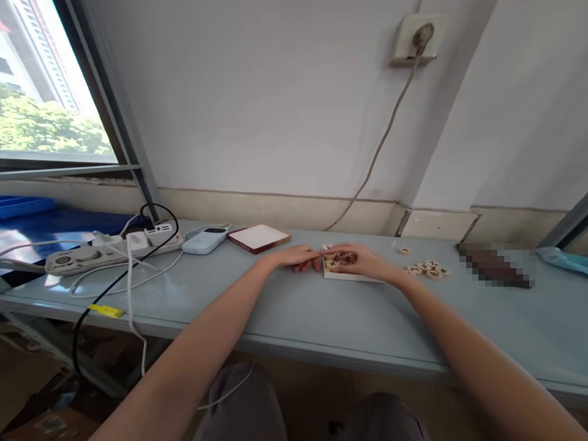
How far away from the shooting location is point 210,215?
0.676 metres

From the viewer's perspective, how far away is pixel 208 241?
0.454m

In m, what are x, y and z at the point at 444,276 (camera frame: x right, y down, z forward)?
(0.298, 0.146, 0.387)

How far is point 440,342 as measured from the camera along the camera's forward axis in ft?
0.804

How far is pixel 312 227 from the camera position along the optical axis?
0.633 m

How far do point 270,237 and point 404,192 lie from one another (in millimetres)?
437

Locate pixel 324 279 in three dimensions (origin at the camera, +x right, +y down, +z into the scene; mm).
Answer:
(59, 151, 373)

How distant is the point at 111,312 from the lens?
28.8 centimetres

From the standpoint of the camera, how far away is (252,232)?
524mm

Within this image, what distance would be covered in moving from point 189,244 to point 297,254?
0.830 ft

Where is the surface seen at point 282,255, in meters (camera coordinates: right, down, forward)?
(-0.021, 0.084, 0.354)

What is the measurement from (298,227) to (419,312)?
42.5cm

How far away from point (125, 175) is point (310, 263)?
0.716m

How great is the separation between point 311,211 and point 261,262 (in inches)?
13.35

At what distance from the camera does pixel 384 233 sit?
629mm

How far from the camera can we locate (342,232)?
632 millimetres

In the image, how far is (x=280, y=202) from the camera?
63.2 cm
